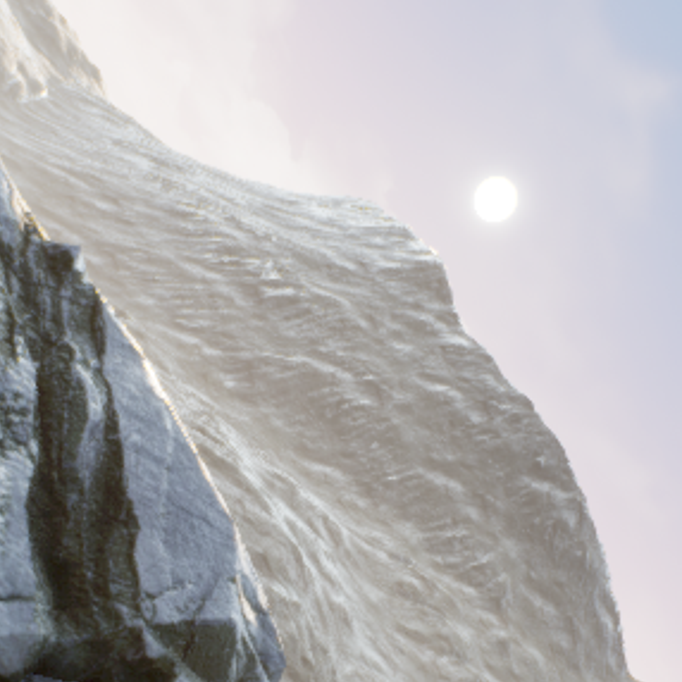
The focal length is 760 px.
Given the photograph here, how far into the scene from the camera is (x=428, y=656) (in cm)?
5698

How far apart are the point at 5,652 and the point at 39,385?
578 cm

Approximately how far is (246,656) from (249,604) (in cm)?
127

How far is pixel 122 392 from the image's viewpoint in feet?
54.2

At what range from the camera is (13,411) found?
14002 millimetres

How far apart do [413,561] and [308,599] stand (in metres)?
33.2

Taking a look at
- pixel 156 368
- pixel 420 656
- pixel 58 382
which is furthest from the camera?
pixel 156 368

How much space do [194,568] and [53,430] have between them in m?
4.06

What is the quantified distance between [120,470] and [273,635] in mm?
6434

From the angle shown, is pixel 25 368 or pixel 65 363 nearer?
pixel 25 368

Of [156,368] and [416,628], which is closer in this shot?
[416,628]

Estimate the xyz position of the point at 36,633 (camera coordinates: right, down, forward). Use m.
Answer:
(-5.05, 4.83, 11.81)

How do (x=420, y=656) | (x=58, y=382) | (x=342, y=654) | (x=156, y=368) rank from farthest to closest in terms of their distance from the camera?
(x=156, y=368)
(x=420, y=656)
(x=342, y=654)
(x=58, y=382)

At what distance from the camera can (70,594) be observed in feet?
45.1

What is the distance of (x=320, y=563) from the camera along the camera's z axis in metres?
51.1

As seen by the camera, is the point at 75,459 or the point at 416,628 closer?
the point at 75,459

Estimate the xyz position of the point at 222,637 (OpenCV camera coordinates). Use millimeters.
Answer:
(-2623, 6580, 15859)

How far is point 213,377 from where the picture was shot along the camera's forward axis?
78628 mm

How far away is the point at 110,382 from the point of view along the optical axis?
53.8ft

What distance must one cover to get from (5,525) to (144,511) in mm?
3393

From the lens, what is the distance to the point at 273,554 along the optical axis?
40.0m

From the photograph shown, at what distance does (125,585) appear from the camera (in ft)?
46.1

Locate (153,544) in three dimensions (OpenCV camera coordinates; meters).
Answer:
(-3.86, 4.22, 15.07)
